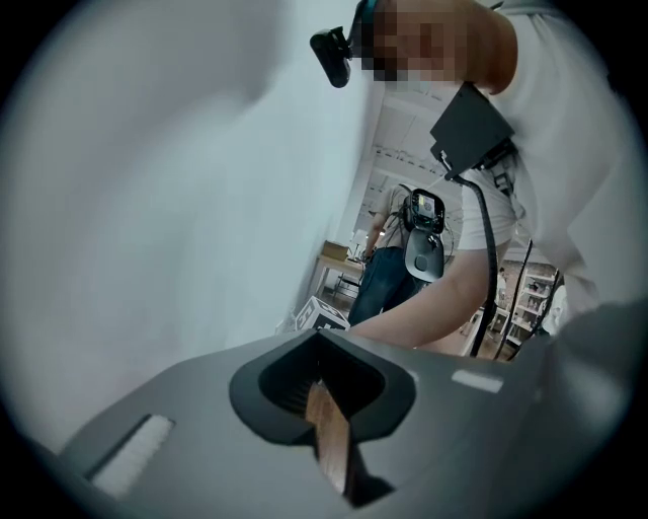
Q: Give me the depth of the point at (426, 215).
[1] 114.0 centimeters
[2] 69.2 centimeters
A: 2
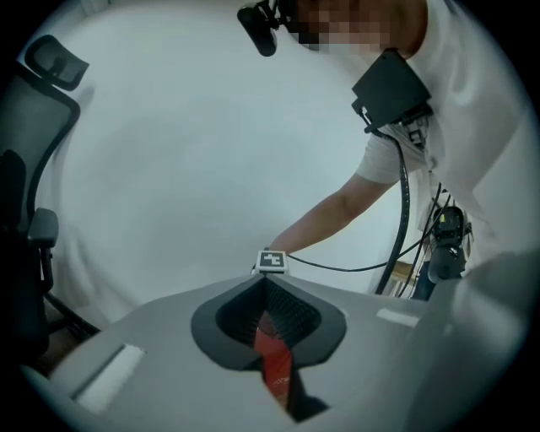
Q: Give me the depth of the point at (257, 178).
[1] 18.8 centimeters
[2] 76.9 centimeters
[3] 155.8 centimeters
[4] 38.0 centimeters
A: 4
